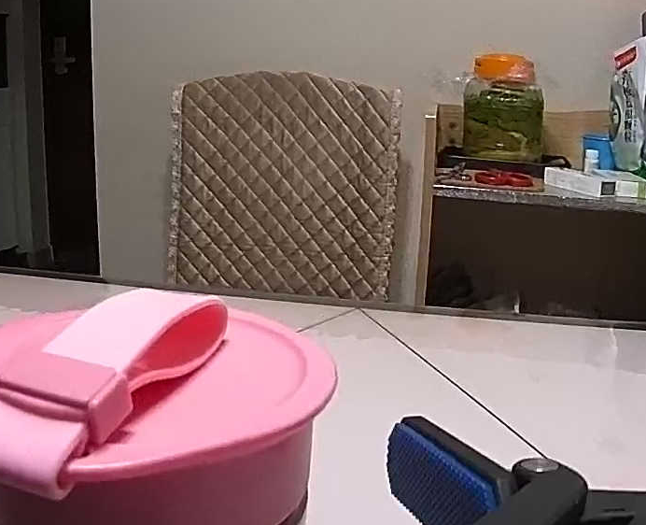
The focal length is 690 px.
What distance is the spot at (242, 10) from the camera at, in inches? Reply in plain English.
The z-distance from the camera to the spot at (242, 10) is 51.8 inches.
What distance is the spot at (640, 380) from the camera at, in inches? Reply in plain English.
The z-distance from the camera to the spot at (640, 380) is 19.0 inches.
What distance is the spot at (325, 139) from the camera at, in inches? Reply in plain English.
The z-distance from the camera to the spot at (325, 139) is 48.2 inches.
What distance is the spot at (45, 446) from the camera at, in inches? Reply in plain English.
The z-distance from the camera to the spot at (45, 446) is 4.2 inches.
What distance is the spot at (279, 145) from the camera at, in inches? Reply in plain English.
The z-distance from the camera to the spot at (279, 145) is 48.6 inches.
